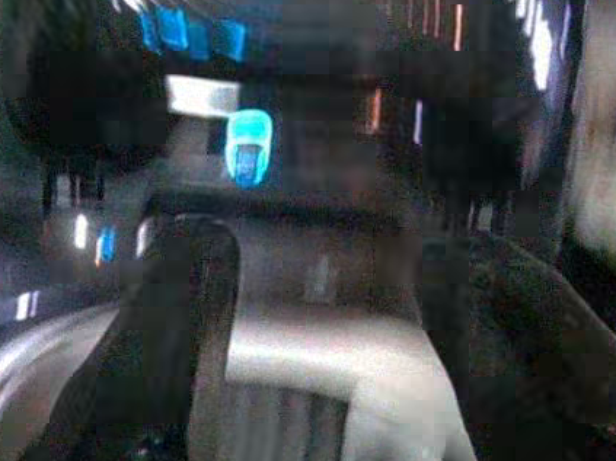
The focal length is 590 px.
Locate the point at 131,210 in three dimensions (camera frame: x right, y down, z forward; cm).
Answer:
(-14.6, -1.7, 48.2)

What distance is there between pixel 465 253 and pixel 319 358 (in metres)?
0.462

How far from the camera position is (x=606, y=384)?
65 mm

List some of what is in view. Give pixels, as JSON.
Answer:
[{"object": "drum", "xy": [255, 418]}]

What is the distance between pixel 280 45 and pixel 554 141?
0.715 feet

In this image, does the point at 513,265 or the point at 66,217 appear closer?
the point at 513,265

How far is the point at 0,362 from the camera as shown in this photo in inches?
17.98

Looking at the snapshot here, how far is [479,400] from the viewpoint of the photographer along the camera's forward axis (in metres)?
0.077

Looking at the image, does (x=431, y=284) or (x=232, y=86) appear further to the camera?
(x=232, y=86)

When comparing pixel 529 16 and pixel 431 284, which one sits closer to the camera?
pixel 431 284

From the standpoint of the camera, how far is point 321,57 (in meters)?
0.443

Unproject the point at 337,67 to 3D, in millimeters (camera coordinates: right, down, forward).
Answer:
(22, -124, 444)

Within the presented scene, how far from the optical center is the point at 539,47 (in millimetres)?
425

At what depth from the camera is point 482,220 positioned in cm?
47.2

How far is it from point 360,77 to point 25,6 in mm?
260

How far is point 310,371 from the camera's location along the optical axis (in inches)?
21.32

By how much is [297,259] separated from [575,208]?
8.87 inches

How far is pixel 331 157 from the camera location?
18.52 inches
